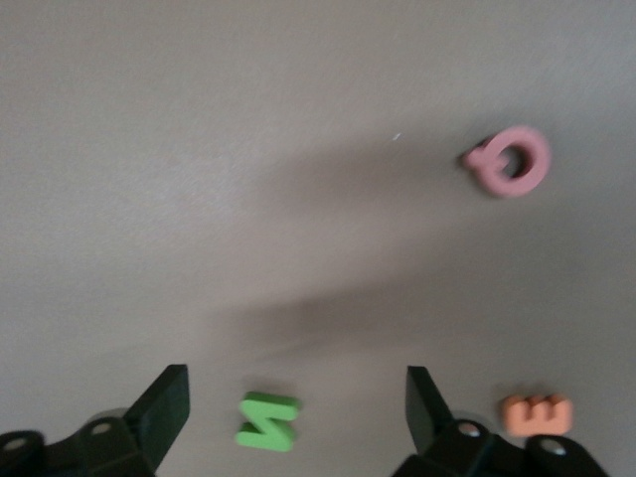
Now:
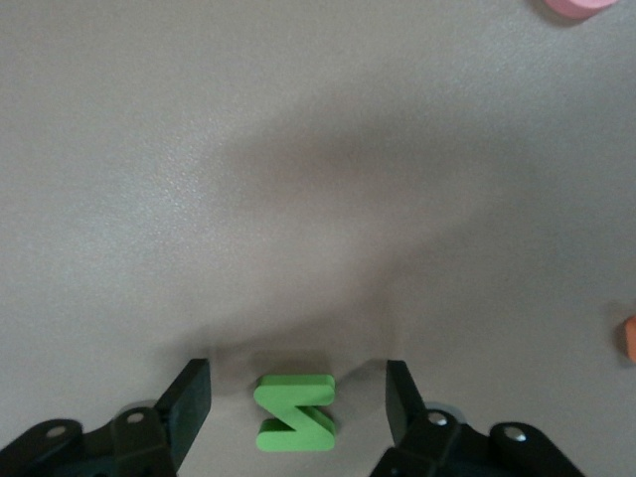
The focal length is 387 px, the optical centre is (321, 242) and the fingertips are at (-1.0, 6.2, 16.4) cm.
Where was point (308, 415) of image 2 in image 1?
[275, 425]
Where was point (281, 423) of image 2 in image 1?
[255, 427]
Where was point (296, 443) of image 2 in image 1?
[263, 443]
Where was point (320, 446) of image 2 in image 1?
[279, 448]
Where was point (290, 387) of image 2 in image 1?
[266, 403]
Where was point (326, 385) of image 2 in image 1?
[291, 406]
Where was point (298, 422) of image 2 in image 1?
[267, 428]
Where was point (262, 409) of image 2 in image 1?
[243, 416]
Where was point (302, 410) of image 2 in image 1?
[272, 421]
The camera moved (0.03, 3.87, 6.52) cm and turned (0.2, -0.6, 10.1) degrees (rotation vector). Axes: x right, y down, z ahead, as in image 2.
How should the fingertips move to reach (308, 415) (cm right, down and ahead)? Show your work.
Match in image 1: (275, 425)
Lens distortion: small, but there's too little parallax to triangulate reliably
Depth by eye ~ 15.5 cm
Right of the camera = (x - centre x) * depth / focal length = (308 - 321) * 15.5 / 387 = -0.5 cm
Down from the camera = (y - centre y) * depth / focal length = (415 - 242) * 15.5 / 387 = 6.9 cm
From the fingertips = (right, down, depth) - fingertips = (-0.5, 6.9, 15.5) - (-1.0, 6.2, 16.4) = (0.5, 0.7, -0.9) cm
Would the fingertips close on that exact spot? yes
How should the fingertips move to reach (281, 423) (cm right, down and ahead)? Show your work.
Match in image 1: (255, 427)
Lens distortion: small
Corrected for the turn = (255, 427) rotated by (-0.2, 0.6, -10.1) degrees = (293, 437)
Parallax in y = 437 - 423 = 14 px
Pixels from centre = 437 - 242 = 195 px
Depth = (focal length * move down - pixels from centre * move ahead) / parallax = (387 * 3.87 - 195 * 6.52) / 14 = (1497.69 - 1271.4) / 14 = 226.29 / 14 = 16.2 cm
Right of the camera = (x - centre x) * depth / focal length = (281 - 321) * 16.2 / 387 = -1.7 cm
Down from the camera = (y - centre y) * depth / focal length = (423 - 242) * 16.2 / 387 = 7.6 cm
From the fingertips = (right, down, depth) - fingertips = (-1.7, 7.6, 16.2) - (-1.0, 6.2, 16.4) = (-0.7, 1.4, -0.2) cm
Would the fingertips close on that exact spot? maybe
